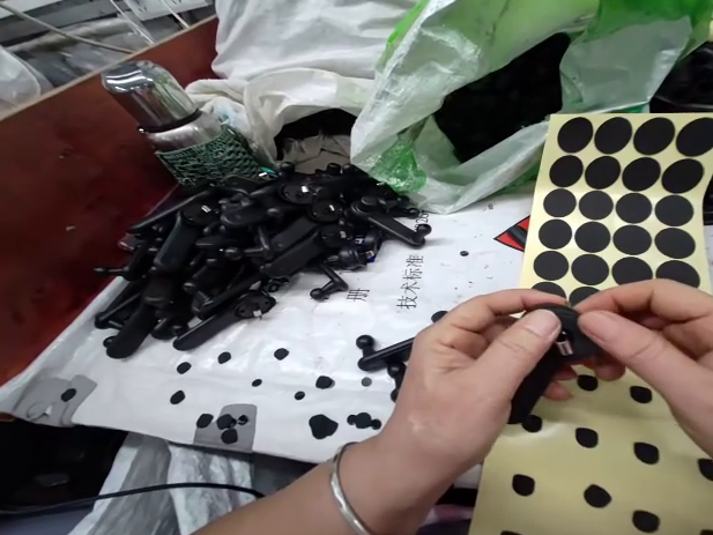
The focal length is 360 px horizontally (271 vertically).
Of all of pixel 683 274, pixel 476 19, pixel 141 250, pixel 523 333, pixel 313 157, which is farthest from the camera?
pixel 313 157

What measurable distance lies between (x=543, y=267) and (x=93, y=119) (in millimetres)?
537

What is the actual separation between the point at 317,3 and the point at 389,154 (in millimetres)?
267

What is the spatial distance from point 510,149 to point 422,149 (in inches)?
4.80

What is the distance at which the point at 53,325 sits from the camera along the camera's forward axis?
0.421 m

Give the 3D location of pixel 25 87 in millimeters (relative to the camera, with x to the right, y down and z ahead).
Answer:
(-686, -506, 812)

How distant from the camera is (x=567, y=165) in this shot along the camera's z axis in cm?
31.0

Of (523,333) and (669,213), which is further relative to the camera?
(669,213)

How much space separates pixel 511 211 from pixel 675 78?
0.247 m

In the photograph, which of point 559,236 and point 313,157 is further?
point 313,157

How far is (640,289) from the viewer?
0.151 metres

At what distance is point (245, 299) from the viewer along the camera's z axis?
0.379 metres

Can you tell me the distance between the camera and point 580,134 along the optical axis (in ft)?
0.948

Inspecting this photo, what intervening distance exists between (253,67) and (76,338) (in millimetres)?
480

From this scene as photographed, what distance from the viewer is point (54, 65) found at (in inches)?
38.23

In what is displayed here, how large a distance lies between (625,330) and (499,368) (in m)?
0.057

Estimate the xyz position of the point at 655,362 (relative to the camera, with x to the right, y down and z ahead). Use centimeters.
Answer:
(11.7, 4.9, 13.0)

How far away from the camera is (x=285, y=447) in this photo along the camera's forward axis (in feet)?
0.950

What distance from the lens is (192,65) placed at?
1.797ft

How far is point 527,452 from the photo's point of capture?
0.224m

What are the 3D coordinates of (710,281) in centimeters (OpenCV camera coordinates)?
(28.1, 1.5, 25.3)

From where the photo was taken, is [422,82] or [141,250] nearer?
[422,82]

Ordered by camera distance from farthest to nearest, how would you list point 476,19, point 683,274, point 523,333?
1. point 683,274
2. point 476,19
3. point 523,333
